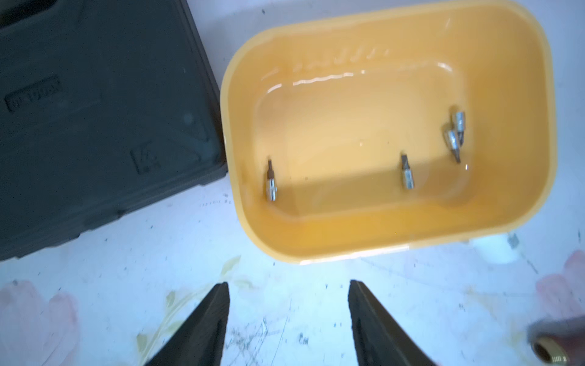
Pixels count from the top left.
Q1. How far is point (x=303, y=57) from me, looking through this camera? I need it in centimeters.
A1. 17.4 cm

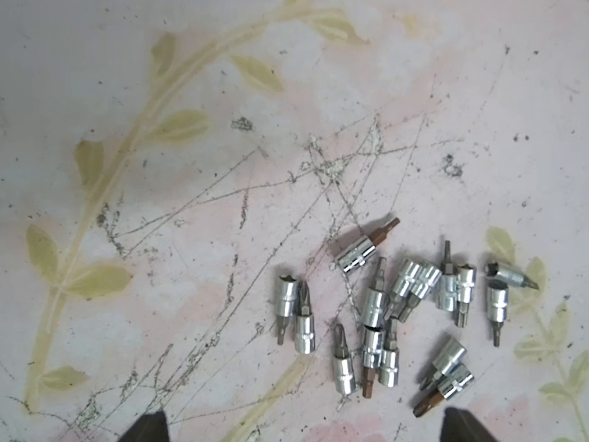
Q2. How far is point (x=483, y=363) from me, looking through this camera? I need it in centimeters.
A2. 22.5 cm

